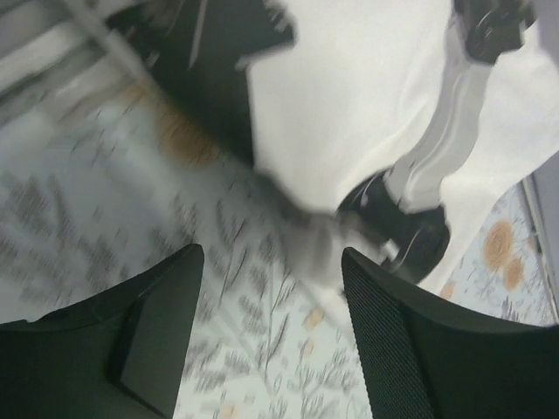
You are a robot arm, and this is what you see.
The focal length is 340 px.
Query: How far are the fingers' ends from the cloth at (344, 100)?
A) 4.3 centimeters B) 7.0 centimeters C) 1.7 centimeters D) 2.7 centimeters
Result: B)
